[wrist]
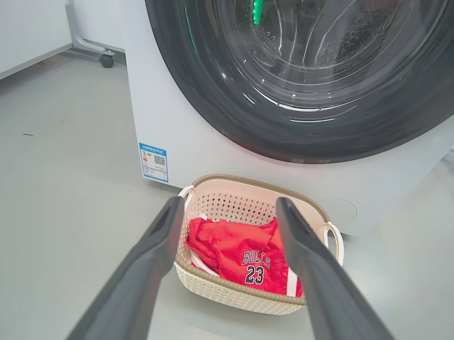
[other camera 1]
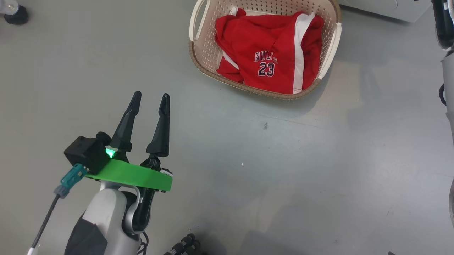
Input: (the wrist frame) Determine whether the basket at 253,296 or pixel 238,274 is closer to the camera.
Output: the basket at 253,296
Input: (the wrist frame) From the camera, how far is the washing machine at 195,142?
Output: approximately 0.477 metres
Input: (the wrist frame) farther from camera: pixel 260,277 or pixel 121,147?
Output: pixel 121,147
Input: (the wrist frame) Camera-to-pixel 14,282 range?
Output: approximately 0.343 metres
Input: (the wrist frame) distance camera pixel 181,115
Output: approximately 0.448 metres
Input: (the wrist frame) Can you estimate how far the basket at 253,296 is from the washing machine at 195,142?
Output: approximately 0.302 metres
